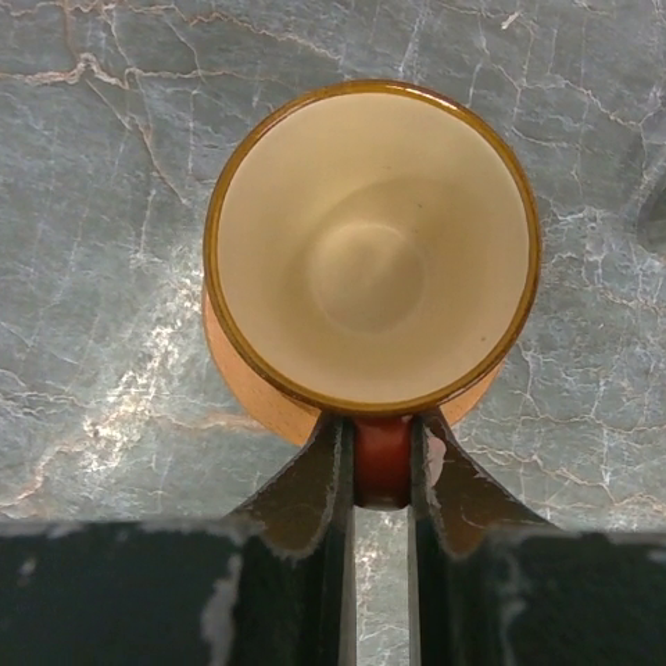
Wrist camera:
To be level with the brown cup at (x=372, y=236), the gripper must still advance 1.7cm.
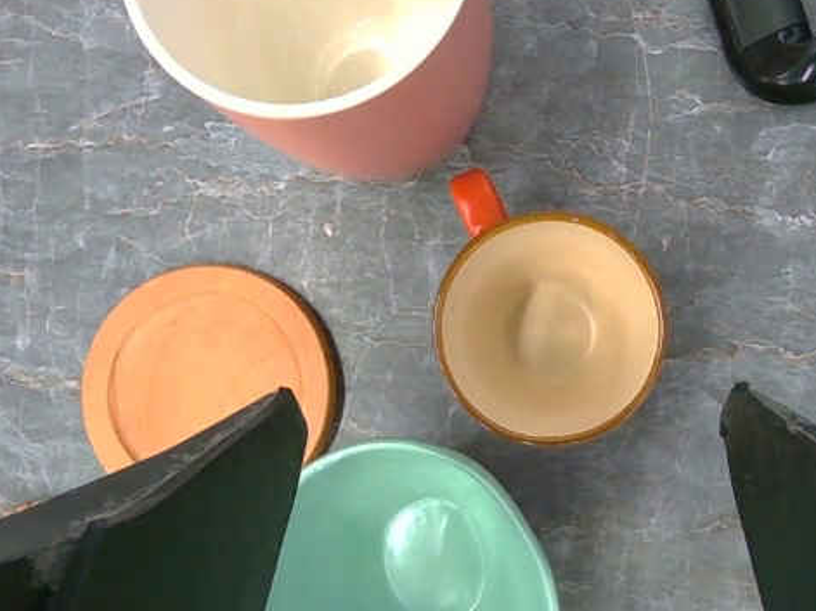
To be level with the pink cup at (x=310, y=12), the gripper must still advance 15.0cm.
